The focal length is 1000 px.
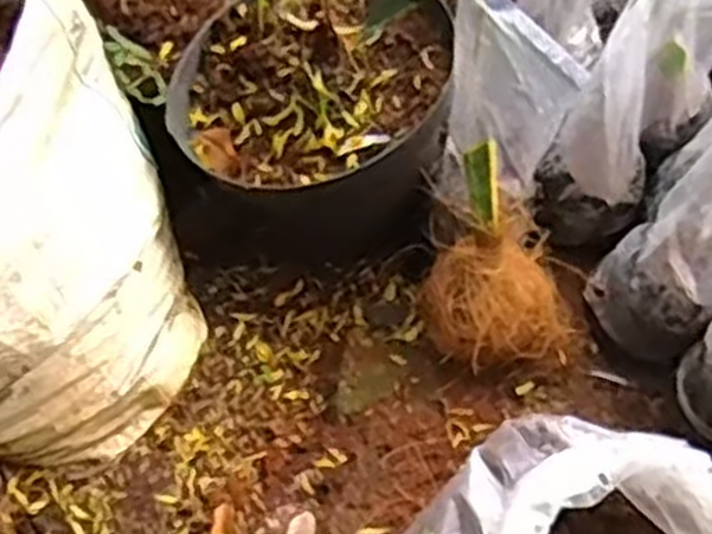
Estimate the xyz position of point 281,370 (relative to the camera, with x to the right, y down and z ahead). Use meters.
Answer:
(-0.063, 0.087, 0.837)

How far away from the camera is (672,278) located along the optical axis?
0.749m

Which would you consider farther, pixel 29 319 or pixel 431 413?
pixel 431 413

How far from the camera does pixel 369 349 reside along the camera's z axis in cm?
83.3

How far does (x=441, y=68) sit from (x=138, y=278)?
292mm

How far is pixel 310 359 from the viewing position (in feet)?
2.760

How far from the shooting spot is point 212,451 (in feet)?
2.619

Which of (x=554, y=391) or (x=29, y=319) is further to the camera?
(x=554, y=391)

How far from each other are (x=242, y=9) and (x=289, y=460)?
0.389 meters

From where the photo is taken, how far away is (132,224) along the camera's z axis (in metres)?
0.788

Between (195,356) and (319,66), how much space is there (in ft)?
0.829

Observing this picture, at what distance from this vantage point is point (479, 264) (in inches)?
30.43

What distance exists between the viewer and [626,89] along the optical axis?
762mm

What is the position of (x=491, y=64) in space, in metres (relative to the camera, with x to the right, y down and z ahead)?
(0.097, -0.144, 0.737)

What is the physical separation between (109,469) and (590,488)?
1.253ft

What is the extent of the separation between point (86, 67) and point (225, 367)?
10.27 inches

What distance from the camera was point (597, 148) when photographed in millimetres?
807

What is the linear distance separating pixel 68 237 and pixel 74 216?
0.016 metres

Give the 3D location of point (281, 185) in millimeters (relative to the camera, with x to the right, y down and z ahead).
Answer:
(-59, -63, 807)

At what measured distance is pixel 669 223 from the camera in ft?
2.493

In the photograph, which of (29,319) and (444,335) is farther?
(444,335)
